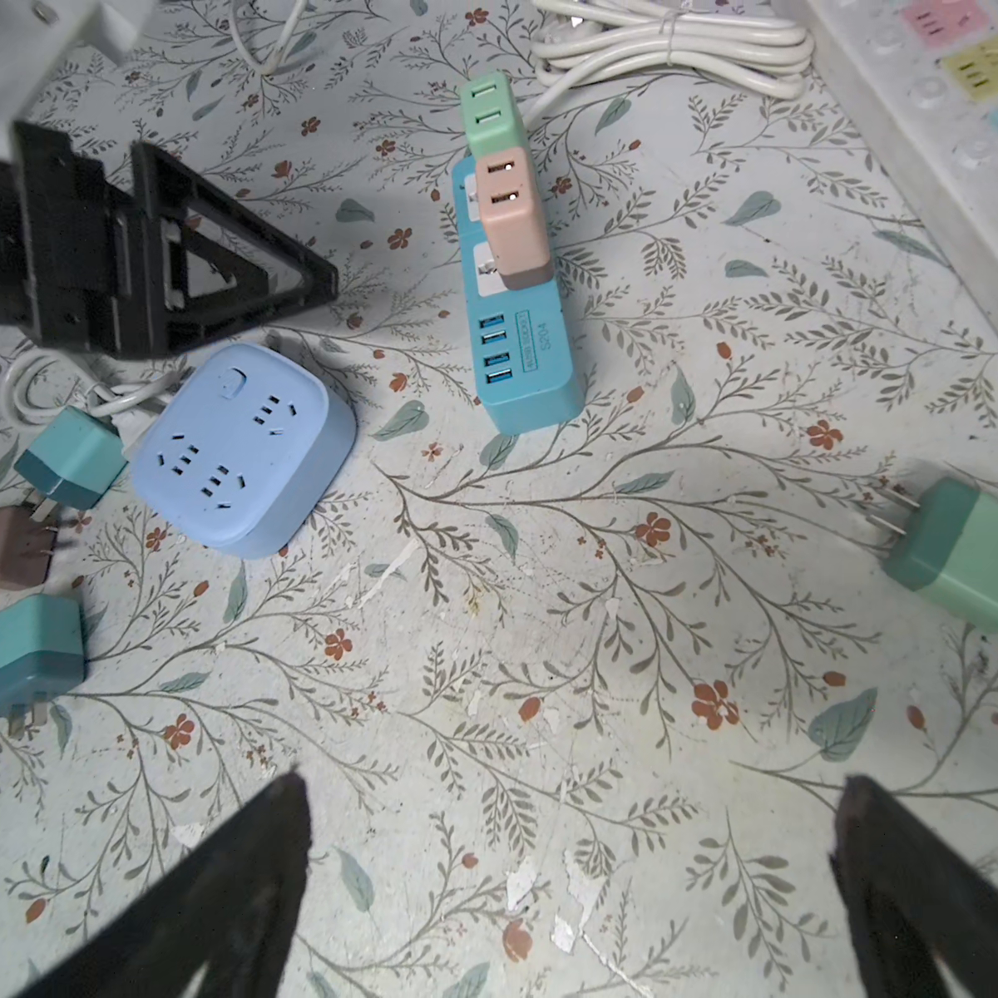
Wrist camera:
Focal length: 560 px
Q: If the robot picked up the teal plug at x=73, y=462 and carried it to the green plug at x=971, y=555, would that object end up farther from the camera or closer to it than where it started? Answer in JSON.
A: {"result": "closer"}
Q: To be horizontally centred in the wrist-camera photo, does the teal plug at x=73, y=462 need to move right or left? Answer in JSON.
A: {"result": "right"}
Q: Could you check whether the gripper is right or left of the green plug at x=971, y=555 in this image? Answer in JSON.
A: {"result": "left"}
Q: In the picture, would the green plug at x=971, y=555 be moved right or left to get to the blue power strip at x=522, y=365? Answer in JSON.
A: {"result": "left"}
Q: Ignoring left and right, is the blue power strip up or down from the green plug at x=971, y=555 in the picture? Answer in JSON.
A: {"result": "up"}
